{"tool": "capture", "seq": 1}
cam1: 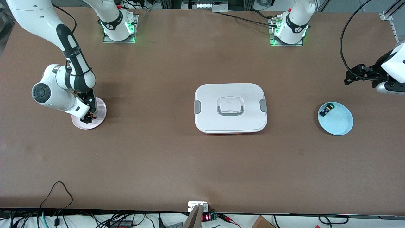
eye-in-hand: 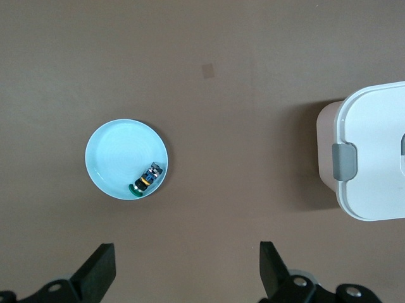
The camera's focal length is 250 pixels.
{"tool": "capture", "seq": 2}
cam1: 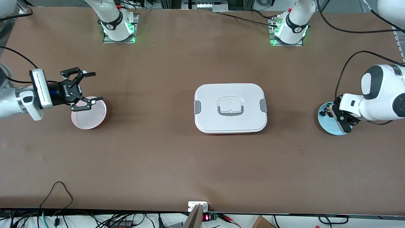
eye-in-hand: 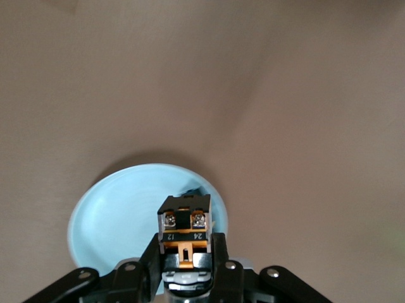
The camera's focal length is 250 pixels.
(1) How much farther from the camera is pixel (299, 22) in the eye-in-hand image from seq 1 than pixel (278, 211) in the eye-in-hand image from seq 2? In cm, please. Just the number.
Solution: 16.5
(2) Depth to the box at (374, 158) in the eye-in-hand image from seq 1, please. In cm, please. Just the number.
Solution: 40.5
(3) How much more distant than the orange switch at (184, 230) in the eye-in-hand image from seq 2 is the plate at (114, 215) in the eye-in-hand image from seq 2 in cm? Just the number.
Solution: 15.8
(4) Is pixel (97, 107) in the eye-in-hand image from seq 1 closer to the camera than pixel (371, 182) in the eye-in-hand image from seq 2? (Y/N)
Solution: N
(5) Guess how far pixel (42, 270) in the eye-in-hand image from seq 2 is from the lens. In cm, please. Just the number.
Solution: 30.0
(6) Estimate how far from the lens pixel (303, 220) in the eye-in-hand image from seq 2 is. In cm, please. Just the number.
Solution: 36.4
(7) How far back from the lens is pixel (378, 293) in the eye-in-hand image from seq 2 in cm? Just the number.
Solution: 44.9
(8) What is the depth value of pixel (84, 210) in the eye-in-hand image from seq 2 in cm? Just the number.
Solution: 28.2
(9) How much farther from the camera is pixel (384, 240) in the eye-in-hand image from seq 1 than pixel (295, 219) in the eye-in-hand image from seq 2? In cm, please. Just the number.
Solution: 24.0
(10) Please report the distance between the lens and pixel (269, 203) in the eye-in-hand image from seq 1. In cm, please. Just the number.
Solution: 58.4
